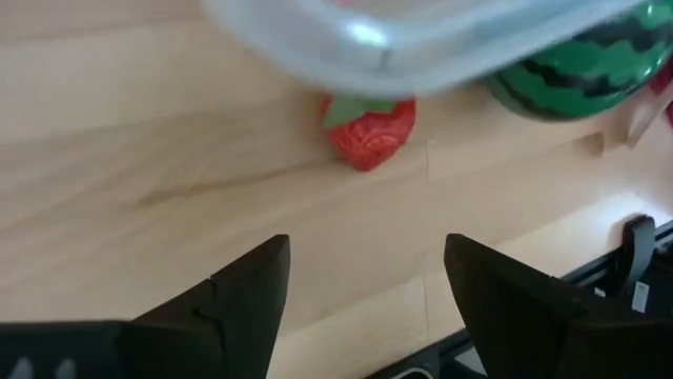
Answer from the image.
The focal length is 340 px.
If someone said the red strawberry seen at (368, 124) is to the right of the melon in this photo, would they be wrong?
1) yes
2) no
1)
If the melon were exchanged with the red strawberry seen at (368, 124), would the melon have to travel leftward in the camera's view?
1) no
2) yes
2)
